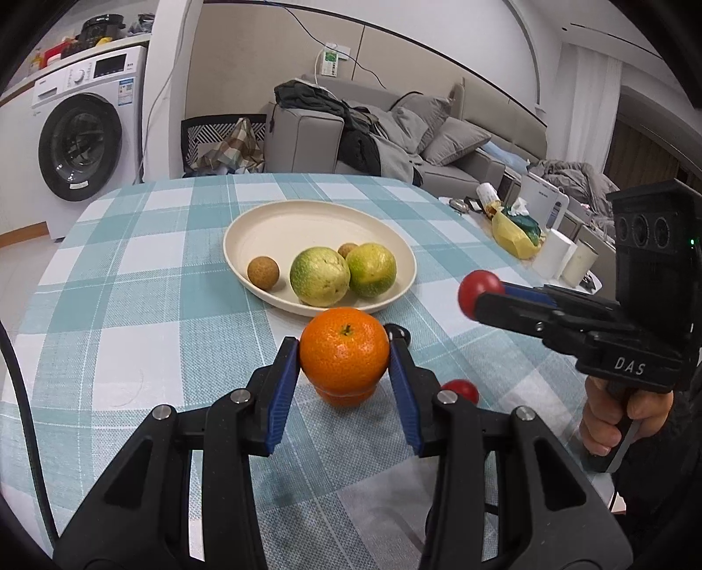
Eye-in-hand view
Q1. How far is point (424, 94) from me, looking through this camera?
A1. 192.7 centimeters

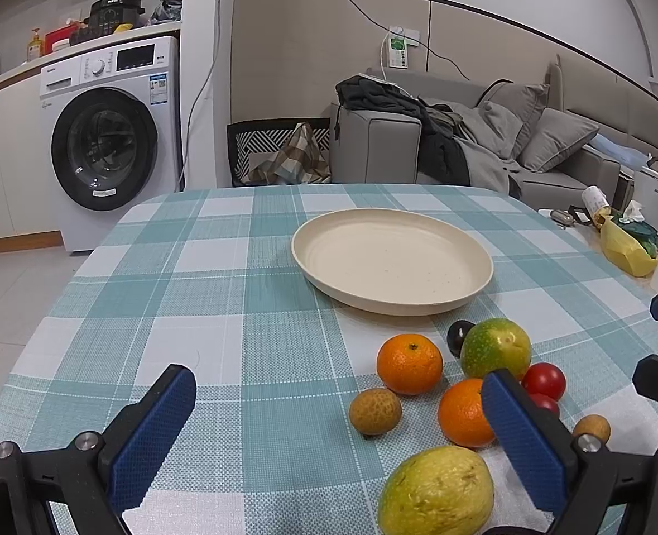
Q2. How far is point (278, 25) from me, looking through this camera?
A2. 158.5 centimeters

